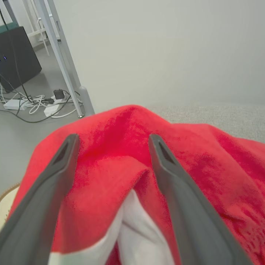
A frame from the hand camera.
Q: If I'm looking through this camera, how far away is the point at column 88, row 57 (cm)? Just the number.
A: 69.2
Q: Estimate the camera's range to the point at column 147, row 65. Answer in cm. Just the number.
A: 62.6
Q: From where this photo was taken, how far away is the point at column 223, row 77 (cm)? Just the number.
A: 55.3
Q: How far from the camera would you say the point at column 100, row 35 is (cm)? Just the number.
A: 61.5
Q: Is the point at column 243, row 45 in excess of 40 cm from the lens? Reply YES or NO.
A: YES.
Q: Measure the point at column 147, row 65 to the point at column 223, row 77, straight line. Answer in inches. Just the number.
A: 9.6
